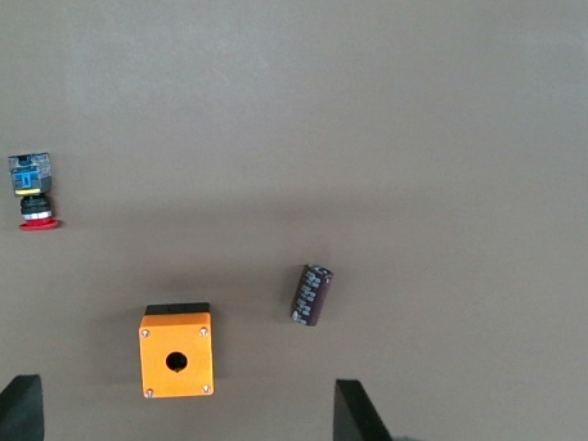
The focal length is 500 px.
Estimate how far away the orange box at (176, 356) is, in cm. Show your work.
Real span ≈ 9.4 cm
Endpoints: (174, 305), (178, 396)
Span in the image = √((178 − 174)² + (396 − 305)²) = 91 px
Depth = focal length × real span ÷ span in the image = 500 × 9.4 ÷ 91 = 51.6 cm
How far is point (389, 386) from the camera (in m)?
0.59
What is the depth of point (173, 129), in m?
0.52
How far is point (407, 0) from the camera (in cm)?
51.0
